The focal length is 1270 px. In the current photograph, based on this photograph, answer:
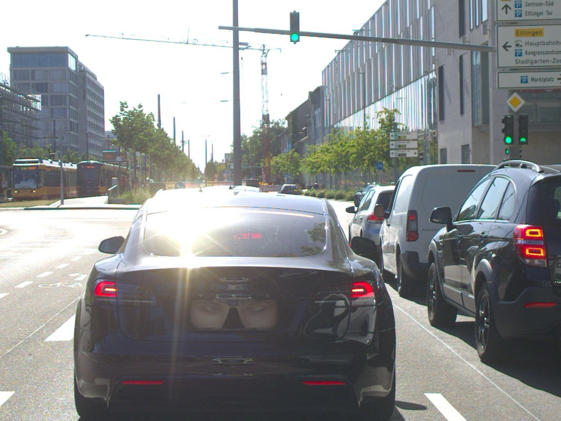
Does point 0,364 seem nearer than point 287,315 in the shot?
No

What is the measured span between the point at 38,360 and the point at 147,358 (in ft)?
13.3

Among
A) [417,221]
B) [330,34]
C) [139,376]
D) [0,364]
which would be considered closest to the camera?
[139,376]

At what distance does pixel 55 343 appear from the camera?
12.0 metres

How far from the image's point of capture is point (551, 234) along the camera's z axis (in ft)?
33.0

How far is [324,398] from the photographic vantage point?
708 centimetres

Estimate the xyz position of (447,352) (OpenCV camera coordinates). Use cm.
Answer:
(151, 127, 1153)

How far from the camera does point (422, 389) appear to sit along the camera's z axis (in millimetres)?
9457

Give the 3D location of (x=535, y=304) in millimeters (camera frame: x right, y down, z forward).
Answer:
(1991, 725, 9936)

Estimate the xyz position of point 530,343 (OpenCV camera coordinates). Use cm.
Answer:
(208, 110, 1059)

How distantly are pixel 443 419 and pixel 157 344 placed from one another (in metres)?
2.24

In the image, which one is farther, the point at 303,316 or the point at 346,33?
the point at 346,33

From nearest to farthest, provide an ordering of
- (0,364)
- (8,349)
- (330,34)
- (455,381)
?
(455,381) < (0,364) < (8,349) < (330,34)

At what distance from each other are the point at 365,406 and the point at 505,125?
6355 centimetres

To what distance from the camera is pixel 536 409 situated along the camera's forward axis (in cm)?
888

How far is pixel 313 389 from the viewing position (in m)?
6.86

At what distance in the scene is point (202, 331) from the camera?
7.21 metres

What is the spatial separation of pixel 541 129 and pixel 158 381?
69.9 m

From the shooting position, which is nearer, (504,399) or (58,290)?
(504,399)

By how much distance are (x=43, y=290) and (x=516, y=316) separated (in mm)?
9077

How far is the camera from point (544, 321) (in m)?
9.94

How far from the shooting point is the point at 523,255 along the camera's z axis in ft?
33.5

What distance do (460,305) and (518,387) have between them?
11.2 feet
